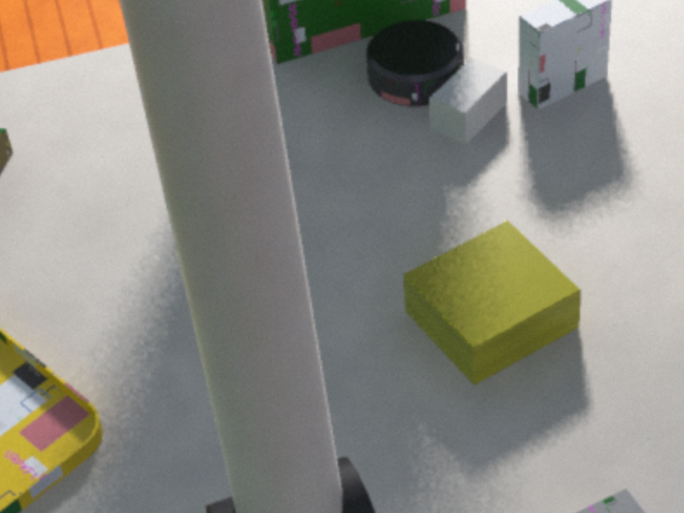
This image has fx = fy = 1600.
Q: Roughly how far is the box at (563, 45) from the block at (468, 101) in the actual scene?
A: 0.09 m
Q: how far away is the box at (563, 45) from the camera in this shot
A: 1.34 m
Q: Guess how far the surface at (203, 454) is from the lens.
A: 1.15 m
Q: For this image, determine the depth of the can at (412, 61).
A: 1.38 m
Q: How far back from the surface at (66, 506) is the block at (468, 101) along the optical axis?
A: 0.21 m
